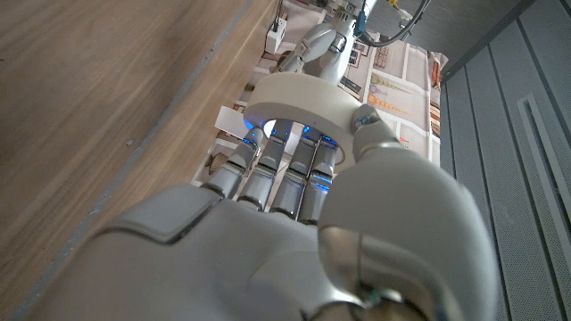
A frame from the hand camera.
(1) What's the camera depth reading for the spot at pixel (521,211)?
A: 243 millimeters B: 516 millimeters C: 1096 millimeters
Solution: C: 1096 millimeters
(2) Quick one: depth of the spot at pixel (409,64)?
A: 591 millimeters B: 352 millimeters C: 992 millimeters
Solution: C: 992 millimeters
(3) camera to the spot at pixel (517,125) distance pls
A: 2714 millimeters B: 275 millimeters C: 590 millimeters D: 1265 millimeters
Solution: D: 1265 millimeters
(4) Estimate how far from the lens the spot at pixel (182,28) is.
A: 334 millimeters B: 94 millimeters C: 177 millimeters
Solution: A: 334 millimeters
(5) Say the depth of the spot at pixel (199,62).
A: 101 millimeters B: 260 millimeters C: 418 millimeters D: 162 millimeters
Solution: C: 418 millimeters
